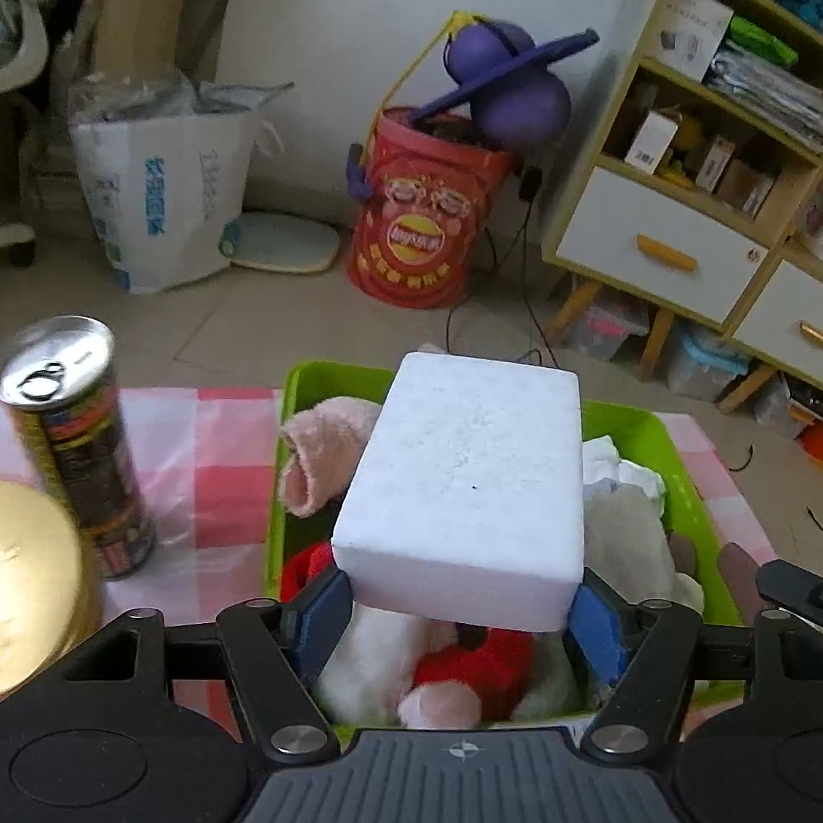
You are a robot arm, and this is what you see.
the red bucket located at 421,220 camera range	0.876 m.
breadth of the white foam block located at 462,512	0.057 m.
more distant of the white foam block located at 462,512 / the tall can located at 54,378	The tall can.
